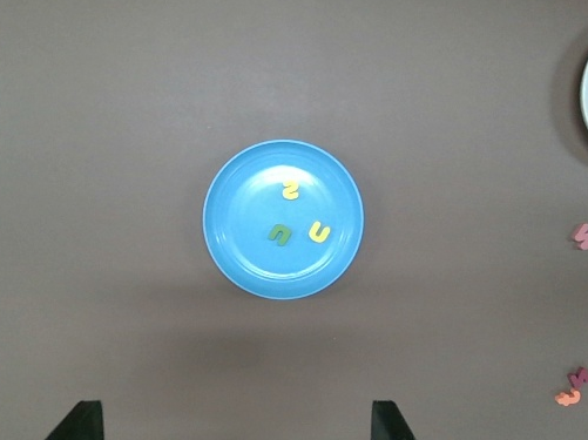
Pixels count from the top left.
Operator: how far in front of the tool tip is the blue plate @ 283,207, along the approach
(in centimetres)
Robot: Approximately 42.1 cm.
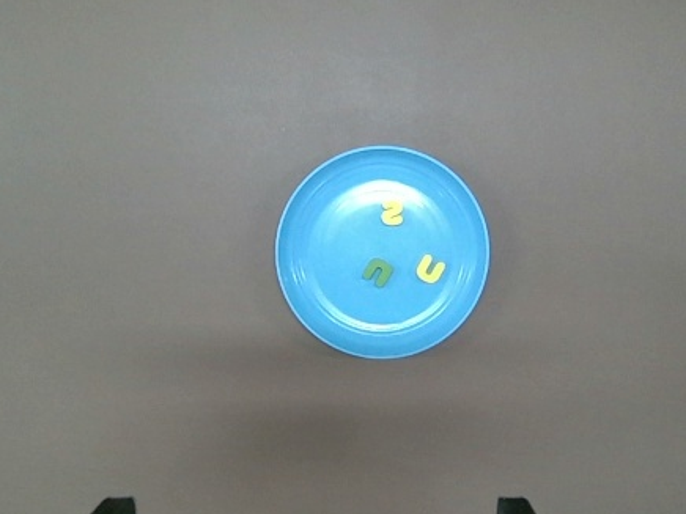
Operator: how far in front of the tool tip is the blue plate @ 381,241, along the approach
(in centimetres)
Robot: Approximately 42.5 cm.
